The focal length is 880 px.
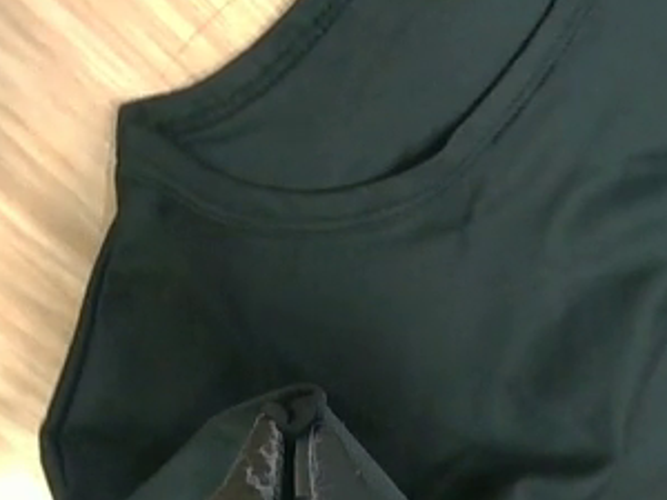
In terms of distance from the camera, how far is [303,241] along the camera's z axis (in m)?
0.262

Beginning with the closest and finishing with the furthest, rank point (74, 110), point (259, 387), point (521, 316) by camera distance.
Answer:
point (74, 110) → point (259, 387) → point (521, 316)

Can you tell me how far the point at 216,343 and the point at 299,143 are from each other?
64 millimetres

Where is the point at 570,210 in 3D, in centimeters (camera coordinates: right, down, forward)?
(7.8, -1.3, 29.3)

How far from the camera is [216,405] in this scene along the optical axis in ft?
0.858

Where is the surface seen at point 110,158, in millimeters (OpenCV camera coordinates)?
(-62, -25, 246)

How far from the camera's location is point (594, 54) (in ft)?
0.951

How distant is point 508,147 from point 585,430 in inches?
4.10

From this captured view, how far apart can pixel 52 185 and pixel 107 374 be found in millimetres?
56

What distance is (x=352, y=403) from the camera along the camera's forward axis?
0.911ft

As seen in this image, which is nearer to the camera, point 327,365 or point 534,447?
point 327,365

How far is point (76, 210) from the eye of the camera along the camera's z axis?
24.4 centimetres

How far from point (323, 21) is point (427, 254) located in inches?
3.03

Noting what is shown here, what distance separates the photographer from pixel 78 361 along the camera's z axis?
0.248 metres

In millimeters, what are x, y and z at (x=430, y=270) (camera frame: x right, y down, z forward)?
(30, 7, 278)

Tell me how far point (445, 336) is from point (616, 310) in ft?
0.217

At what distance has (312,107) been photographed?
0.260 m

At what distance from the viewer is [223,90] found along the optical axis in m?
0.251

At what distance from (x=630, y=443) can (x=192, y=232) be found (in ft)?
0.588

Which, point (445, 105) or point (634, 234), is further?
point (634, 234)

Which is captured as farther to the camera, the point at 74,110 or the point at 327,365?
the point at 327,365

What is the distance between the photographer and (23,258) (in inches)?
9.49

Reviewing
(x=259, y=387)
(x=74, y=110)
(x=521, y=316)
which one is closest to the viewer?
(x=74, y=110)
